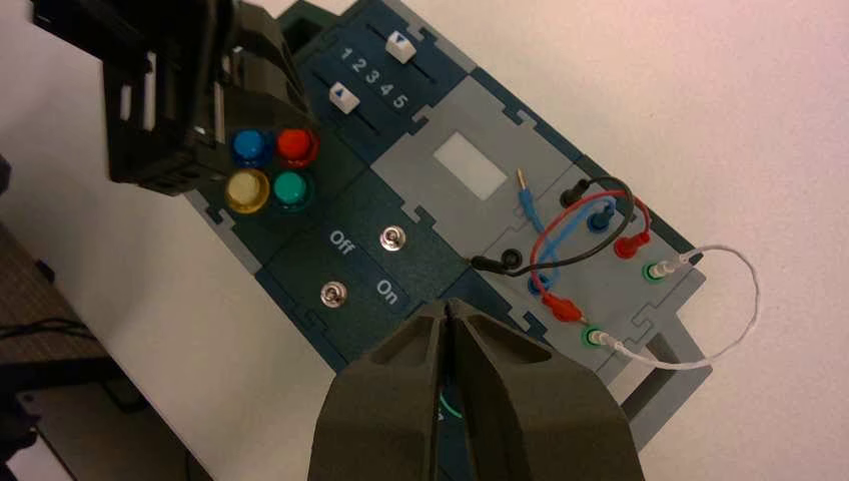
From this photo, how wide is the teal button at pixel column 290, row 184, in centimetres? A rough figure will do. It measures about 2 centimetres.
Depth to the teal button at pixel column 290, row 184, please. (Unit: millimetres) It's roughly 288 millimetres from the lens.
